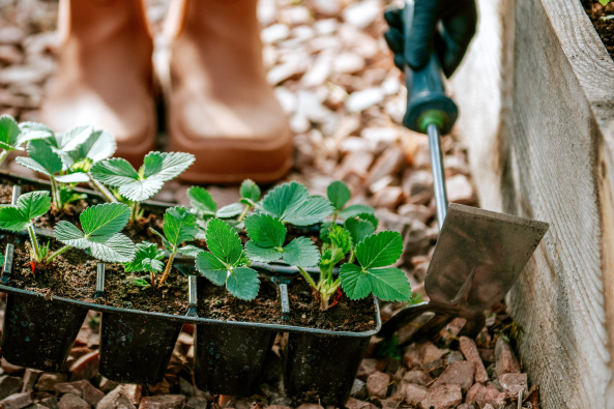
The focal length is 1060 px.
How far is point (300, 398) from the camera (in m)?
0.733
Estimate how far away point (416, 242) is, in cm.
88.3
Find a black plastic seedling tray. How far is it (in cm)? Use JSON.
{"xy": [137, 333], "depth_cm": 70.3}
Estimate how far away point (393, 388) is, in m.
0.754
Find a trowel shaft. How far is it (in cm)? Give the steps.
Position in the image: (438, 173)
Edges: (433, 123), (442, 225)
Size in the image = √((442 - 433)² + (225 - 123)²) = 102 px
True size ≈ 7.7 cm
Depth = focal length × true size / size in the image = 1060 × 7.7 / 102 = 80.0 cm
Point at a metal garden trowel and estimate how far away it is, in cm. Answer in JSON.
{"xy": [463, 229], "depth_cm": 69.0}
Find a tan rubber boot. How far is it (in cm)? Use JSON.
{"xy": [222, 85], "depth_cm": 100.2}
